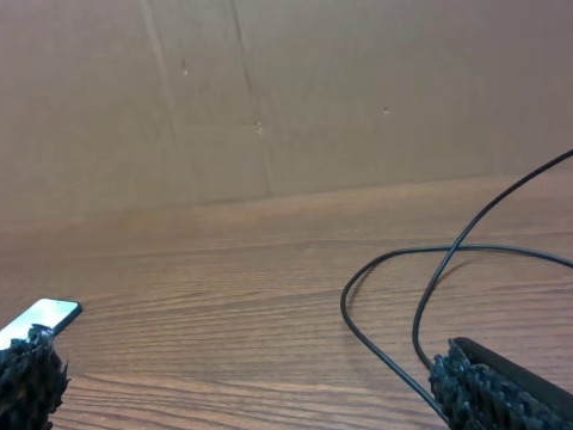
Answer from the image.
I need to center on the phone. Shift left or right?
Left.

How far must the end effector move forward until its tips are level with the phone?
29.4 cm.

